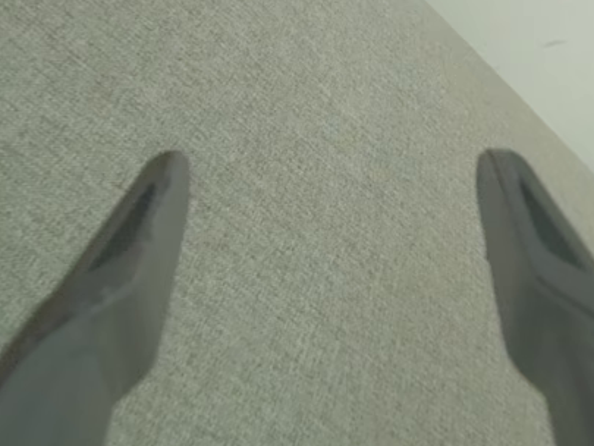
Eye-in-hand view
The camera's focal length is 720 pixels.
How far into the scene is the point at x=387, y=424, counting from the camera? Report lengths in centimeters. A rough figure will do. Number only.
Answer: 23
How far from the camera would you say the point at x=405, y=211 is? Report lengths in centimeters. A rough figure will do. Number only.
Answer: 29
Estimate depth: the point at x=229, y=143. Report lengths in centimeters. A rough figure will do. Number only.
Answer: 24
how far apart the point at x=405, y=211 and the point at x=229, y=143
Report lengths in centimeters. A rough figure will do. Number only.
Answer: 9
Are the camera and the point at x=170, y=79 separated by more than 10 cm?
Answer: Yes.
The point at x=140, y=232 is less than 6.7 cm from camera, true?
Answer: No.
